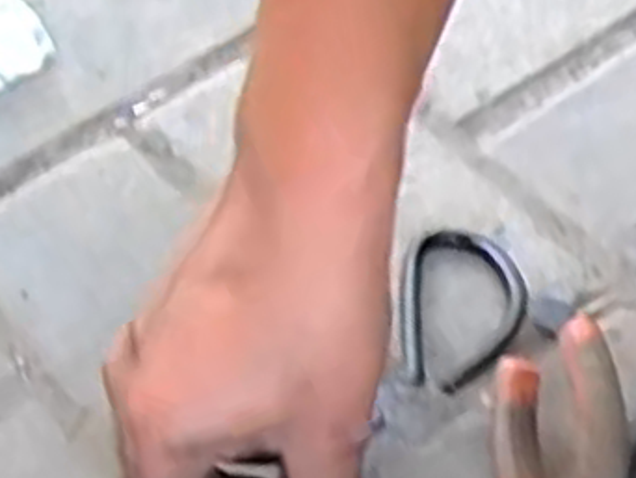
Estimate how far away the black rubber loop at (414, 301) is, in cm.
45.0
